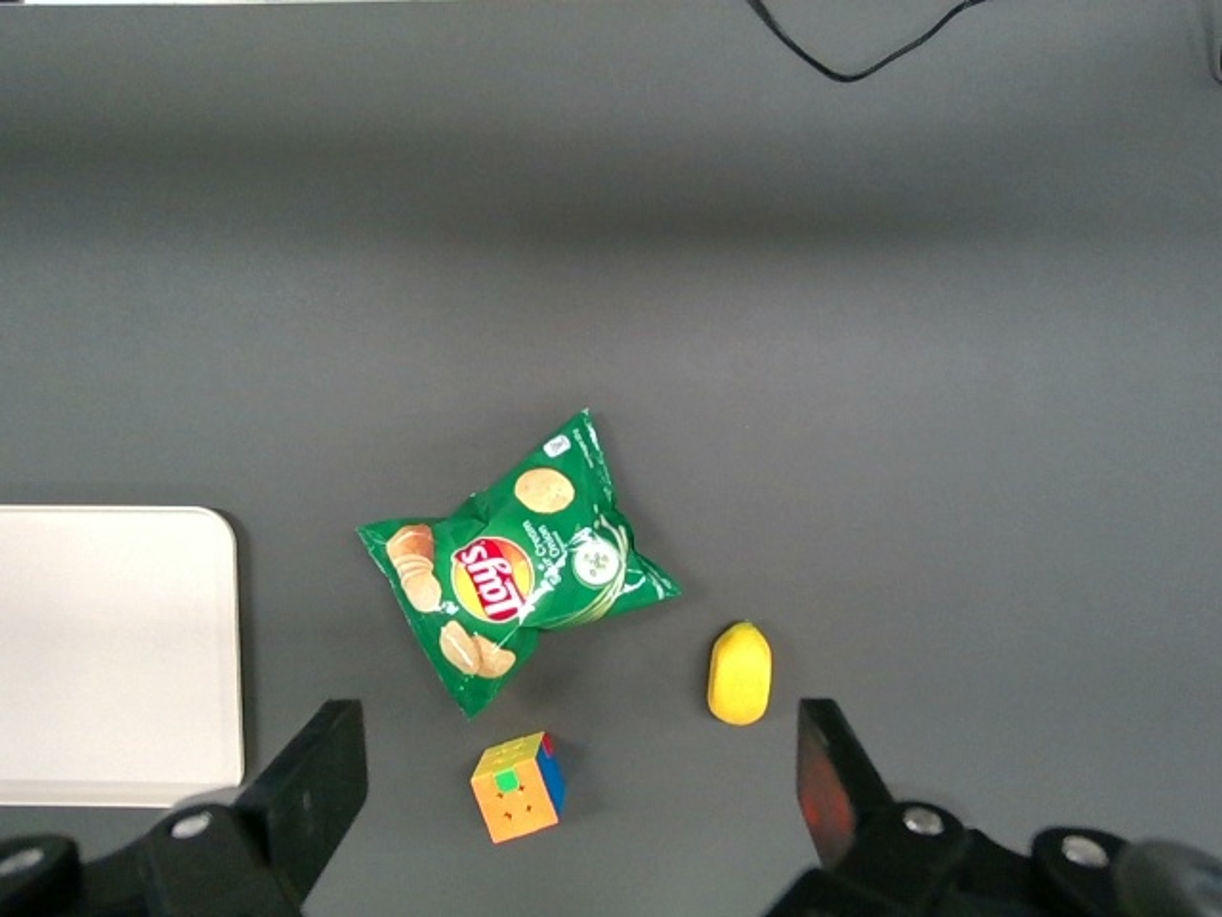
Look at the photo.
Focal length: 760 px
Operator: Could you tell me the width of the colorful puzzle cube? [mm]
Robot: 63 mm
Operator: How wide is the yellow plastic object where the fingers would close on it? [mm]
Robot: 45 mm
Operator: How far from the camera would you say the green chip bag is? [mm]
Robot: 555 mm
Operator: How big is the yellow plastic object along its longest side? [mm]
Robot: 79 mm
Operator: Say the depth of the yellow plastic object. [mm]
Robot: 575 mm
